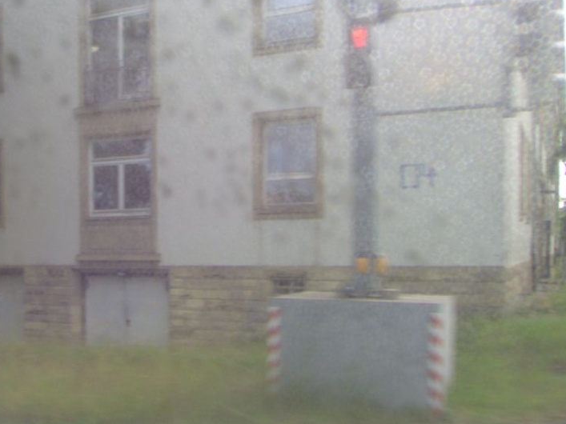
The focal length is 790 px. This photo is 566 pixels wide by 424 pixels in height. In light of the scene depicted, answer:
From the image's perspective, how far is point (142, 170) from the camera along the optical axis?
22.4 m

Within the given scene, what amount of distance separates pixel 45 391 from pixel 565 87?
505cm

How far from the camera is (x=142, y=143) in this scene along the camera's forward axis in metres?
22.5

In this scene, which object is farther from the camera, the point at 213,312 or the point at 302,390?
the point at 213,312

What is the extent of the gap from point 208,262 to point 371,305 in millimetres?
11325

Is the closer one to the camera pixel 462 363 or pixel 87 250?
pixel 462 363

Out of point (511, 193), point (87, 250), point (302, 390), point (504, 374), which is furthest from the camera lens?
point (87, 250)

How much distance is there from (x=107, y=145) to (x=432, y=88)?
844 centimetres

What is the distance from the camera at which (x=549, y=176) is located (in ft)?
117

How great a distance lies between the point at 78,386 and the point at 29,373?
3.59 ft

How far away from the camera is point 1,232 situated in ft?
64.9

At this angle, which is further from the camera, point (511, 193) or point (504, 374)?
point (511, 193)

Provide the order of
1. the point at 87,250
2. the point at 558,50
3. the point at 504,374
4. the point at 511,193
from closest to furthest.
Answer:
1. the point at 558,50
2. the point at 504,374
3. the point at 511,193
4. the point at 87,250

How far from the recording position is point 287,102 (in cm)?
1749

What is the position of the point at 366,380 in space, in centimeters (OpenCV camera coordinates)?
(66, 136, 684)

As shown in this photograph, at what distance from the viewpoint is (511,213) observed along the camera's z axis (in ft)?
55.2

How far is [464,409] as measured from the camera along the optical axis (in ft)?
23.2

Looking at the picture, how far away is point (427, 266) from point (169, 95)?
676cm

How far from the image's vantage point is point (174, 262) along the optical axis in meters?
18.2

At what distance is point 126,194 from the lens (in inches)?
743

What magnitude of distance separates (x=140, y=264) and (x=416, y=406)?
41.0ft

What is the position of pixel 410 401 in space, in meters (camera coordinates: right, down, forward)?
(1.00, 1.49, 6.75)

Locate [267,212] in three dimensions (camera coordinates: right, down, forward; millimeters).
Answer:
(-381, 9, 17475)
